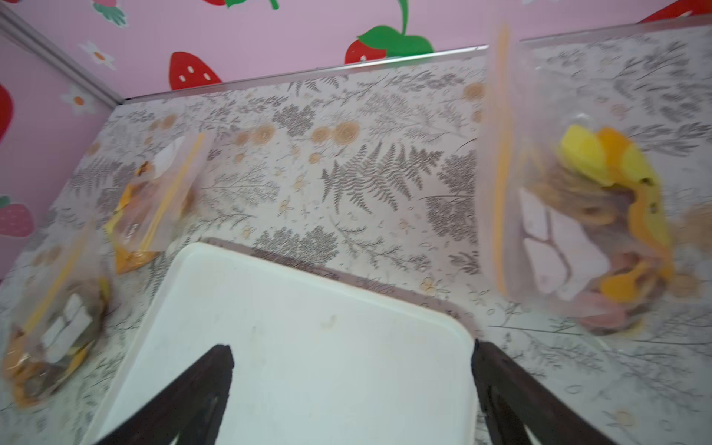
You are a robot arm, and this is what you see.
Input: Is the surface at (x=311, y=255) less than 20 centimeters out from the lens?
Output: Nope.
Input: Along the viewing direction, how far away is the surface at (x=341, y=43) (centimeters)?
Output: 41.9 centimeters.
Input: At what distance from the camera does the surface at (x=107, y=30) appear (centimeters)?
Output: 48.7 centimeters.
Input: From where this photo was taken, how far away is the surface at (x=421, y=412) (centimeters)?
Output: 21.0 centimeters.
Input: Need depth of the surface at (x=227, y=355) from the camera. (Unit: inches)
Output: 3.7 inches.
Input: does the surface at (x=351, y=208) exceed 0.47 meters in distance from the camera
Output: Nope.
